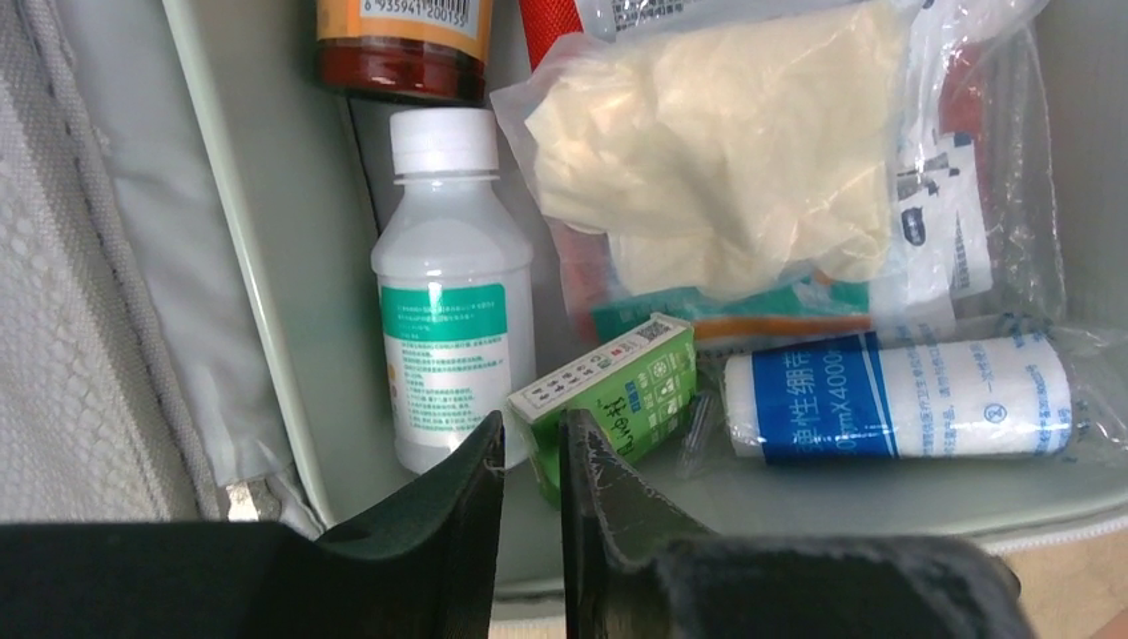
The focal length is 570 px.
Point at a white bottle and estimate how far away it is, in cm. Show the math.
Position in the image: (452, 253)
Edge pixels: (381, 296), (529, 276)
Apparent size = √((529 - 381)² + (296 - 276)²) = 149 px
Real size ≈ 4.0 cm
Distance = focal length × real size / apparent size = 570 × 4.0 / 149 = 15.3 cm
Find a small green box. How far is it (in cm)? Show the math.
Position in the image: (632, 380)
Edge pixels: (586, 355), (642, 455)
Apparent size = √((642 - 586)² + (455 - 355)²) = 115 px
Real size ≈ 3.3 cm
Distance = focal length × real size / apparent size = 570 × 3.3 / 115 = 16.4 cm
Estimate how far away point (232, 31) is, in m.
0.119
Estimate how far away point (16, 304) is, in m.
0.110
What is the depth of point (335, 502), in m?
0.135
